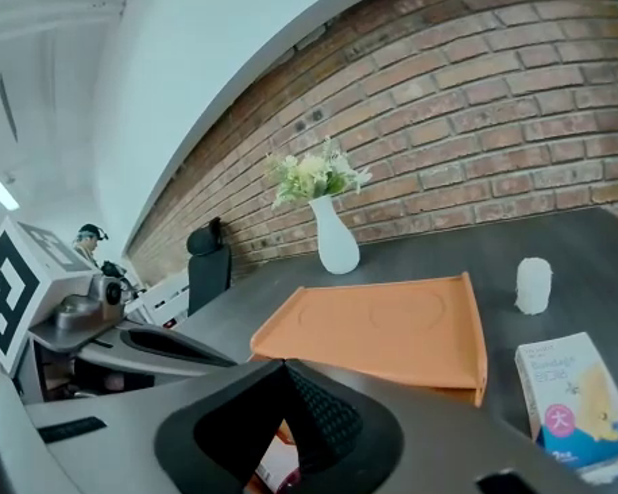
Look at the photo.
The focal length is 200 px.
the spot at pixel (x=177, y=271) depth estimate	158.3 centimeters
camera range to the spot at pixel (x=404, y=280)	37.6 centimeters
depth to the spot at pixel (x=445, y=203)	48.4 centimeters
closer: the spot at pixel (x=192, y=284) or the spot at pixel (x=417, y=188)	the spot at pixel (x=417, y=188)
